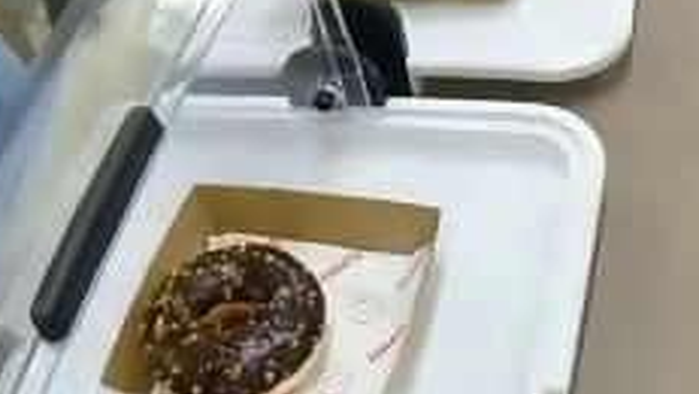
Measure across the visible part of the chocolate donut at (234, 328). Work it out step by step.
Actual span ~ 9.1 cm
Opposite edges: (150, 311), (326, 338)
Span in the image = sqrt((326 - 150)**2 + (338 - 311)**2) = 178 px
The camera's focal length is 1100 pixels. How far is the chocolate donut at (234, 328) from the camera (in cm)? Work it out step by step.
Depth = focal length * actual span / span in the image = 1100 * 9.1 / 178 = 56.2 cm
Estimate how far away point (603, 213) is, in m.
0.57
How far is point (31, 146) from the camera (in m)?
0.39
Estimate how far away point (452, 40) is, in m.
0.66
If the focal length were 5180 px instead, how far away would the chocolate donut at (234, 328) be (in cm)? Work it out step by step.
Depth = focal length * actual span / span in the image = 5180 * 9.1 / 178 = 264.8 cm
